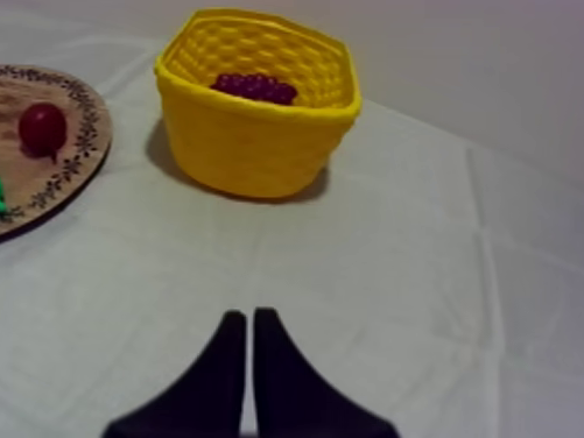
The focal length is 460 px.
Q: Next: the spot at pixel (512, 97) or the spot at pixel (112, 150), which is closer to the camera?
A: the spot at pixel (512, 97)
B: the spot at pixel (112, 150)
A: B: the spot at pixel (112, 150)
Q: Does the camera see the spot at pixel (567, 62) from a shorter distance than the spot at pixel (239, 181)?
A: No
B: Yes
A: A: No
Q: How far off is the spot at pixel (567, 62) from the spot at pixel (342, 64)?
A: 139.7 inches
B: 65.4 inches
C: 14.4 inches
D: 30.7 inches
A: C: 14.4 inches
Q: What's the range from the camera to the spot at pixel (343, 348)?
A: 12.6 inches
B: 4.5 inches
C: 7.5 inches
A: A: 12.6 inches
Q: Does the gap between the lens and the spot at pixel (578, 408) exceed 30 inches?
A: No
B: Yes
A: A: No
